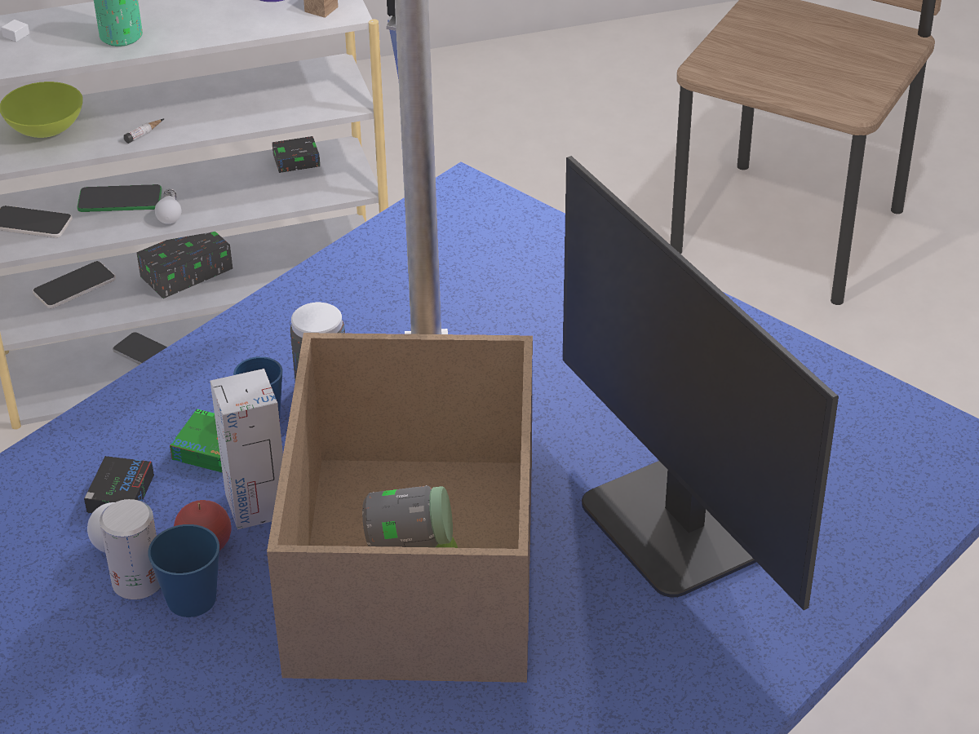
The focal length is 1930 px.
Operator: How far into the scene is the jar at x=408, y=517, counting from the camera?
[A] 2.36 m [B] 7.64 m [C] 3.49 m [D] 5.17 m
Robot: [A] 2.36 m
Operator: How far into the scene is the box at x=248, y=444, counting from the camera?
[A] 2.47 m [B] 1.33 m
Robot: [A] 2.47 m
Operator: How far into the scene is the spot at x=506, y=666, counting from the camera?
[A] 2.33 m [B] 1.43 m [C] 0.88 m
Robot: [A] 2.33 m
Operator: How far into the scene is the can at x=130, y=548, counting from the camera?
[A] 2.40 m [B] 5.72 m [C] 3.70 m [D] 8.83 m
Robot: [A] 2.40 m
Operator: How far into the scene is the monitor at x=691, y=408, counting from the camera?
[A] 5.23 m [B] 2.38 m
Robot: [B] 2.38 m
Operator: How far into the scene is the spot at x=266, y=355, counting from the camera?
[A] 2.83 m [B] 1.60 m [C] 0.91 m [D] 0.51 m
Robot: [A] 2.83 m
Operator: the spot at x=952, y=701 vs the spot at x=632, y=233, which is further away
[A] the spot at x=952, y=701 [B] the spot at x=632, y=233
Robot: [A] the spot at x=952, y=701
